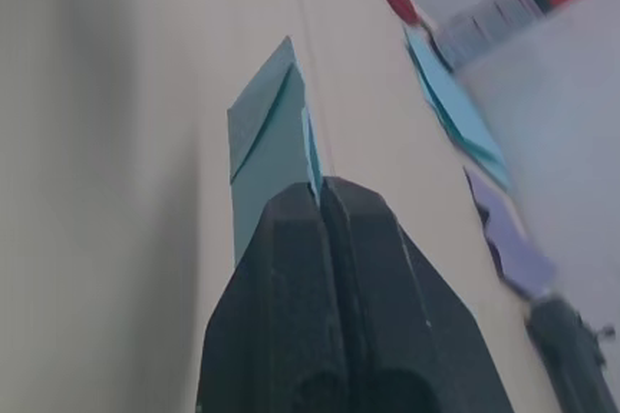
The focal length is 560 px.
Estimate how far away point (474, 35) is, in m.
0.722
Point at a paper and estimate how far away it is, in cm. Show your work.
Pixel: (458, 114)
Endpoints: (406, 30), (500, 184)
Size in pixels = sqrt((500 - 406)**2 + (184 - 30)**2) = 180 px
Real size ~ 21.9 cm
Distance = focal length * real size / size in pixels = 560 * 21.9 / 180 = 68.1 cm
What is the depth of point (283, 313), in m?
0.062
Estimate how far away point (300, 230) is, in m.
0.073
